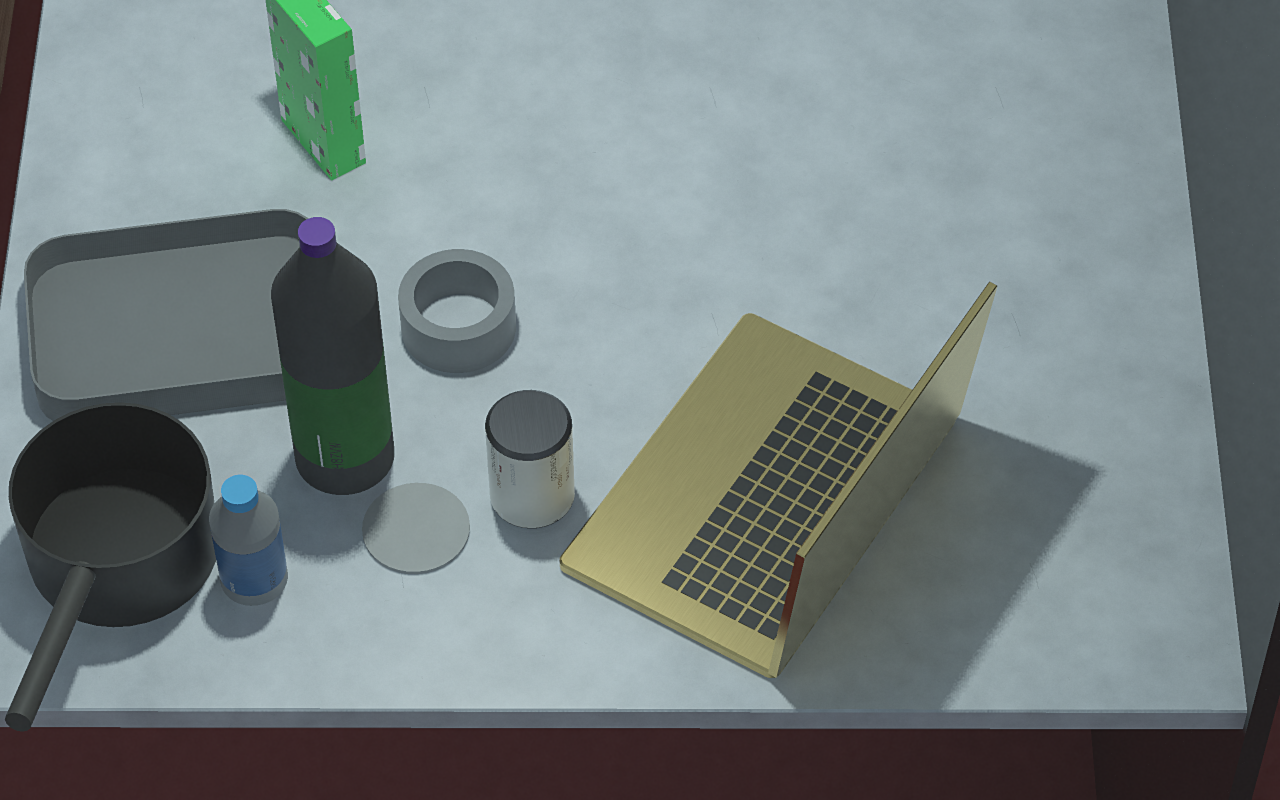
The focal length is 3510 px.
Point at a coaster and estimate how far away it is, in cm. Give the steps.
Pixel: (416, 528)
Endpoints: (362, 528), (469, 528)
Apparent size = 469 - 362 = 107 px
Real size ≈ 9.3 cm
Distance from the camera = focal length × real size / apparent size = 3510 × 9.3 / 107 = 305.1 cm
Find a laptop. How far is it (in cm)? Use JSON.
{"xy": [768, 487], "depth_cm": 304.7}
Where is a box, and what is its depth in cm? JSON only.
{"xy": [317, 82], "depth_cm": 316.5}
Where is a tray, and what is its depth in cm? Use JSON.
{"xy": [159, 314], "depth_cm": 317.5}
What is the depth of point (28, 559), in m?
2.965
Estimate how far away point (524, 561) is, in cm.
301.8
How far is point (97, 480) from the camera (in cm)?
306.6
